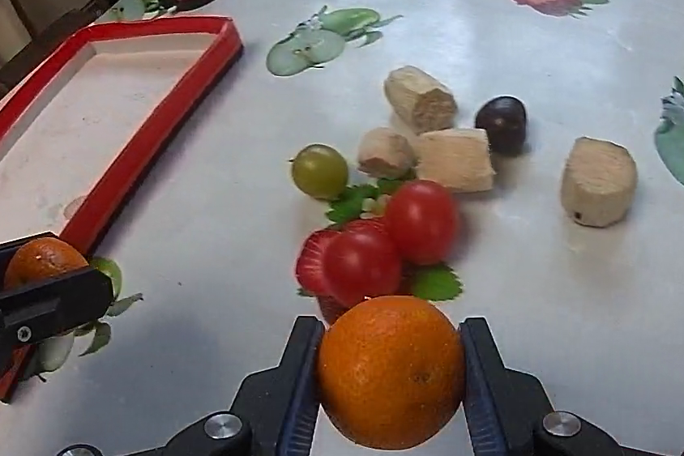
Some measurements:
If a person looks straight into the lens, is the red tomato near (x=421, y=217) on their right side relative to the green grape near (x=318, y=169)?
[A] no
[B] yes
A
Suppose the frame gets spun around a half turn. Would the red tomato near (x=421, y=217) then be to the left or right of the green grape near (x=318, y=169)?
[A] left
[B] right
A
